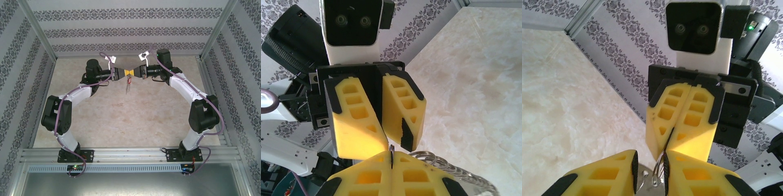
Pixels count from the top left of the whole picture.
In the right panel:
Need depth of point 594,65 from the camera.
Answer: 74.5 centimetres.
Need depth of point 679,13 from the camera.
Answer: 12.4 centimetres.
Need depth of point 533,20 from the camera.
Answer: 52.0 centimetres.
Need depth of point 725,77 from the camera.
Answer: 15.0 centimetres.
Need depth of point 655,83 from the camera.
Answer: 17.1 centimetres.
